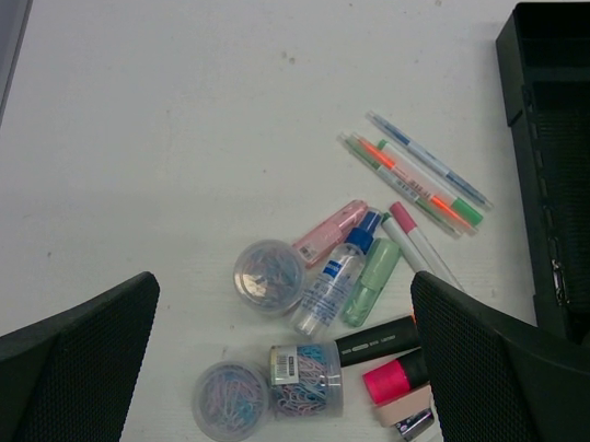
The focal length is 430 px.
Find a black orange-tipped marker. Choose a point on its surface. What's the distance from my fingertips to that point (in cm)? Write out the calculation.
Where the fingertips would meet: at (278, 304), depth ≈ 14.8 cm
Black orange-tipped marker: at (378, 342), depth ≈ 36.4 cm
Forward = object depth - fingertip depth = 36.4 - 14.8 = 21.6 cm
Right of the fingertips ≈ 7.3 cm
Down from the fingertips ≈ 6.9 cm
Total distance = √(forward² + right² + down²) = √(21.6² + 7.3² + 6.9²) = 23.8 cm
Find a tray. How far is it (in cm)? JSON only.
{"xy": [580, 165], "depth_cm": 41.1}
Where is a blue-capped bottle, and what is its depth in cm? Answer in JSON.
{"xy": [334, 276], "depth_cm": 36.6}
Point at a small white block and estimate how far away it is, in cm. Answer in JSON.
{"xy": [415, 428], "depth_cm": 33.8}
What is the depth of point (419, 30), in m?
0.466
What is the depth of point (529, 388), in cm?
7.2
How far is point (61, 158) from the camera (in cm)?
43.2
